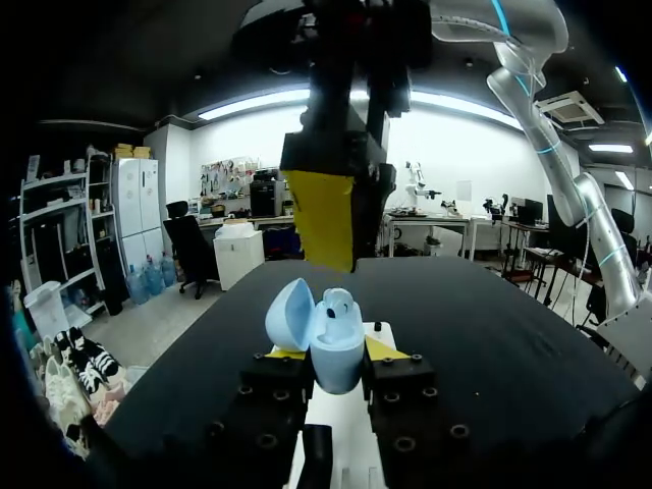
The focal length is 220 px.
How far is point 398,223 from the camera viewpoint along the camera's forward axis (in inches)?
84.47

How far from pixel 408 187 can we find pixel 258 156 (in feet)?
7.41

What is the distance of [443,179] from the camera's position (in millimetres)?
2823

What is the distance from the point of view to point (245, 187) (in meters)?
2.94

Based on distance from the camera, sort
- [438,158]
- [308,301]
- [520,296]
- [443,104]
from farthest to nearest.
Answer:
[438,158], [443,104], [520,296], [308,301]

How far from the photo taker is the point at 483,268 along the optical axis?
1.787ft

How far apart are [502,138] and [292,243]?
402.4cm

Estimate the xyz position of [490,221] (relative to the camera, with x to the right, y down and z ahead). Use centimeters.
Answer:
(204.1, -47.8, 239.5)

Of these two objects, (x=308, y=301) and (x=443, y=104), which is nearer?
(x=308, y=301)

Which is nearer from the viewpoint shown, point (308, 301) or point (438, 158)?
point (308, 301)

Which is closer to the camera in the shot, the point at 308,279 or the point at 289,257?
the point at 308,279

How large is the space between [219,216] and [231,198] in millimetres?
350

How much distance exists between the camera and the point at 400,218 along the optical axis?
2146 mm

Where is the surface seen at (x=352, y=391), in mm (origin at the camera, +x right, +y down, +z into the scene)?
(12, 137, 187)

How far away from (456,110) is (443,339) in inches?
151.45

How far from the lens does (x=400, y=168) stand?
282.4 centimetres

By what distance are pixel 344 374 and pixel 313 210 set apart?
73mm

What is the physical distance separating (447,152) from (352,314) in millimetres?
3492

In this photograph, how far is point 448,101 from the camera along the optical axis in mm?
2135

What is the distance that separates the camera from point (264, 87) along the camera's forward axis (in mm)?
2203

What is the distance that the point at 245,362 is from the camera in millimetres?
233

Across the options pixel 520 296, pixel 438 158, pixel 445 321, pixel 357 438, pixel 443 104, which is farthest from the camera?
pixel 438 158

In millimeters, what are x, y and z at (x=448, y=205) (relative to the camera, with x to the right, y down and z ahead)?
(1273, -606, 2265)
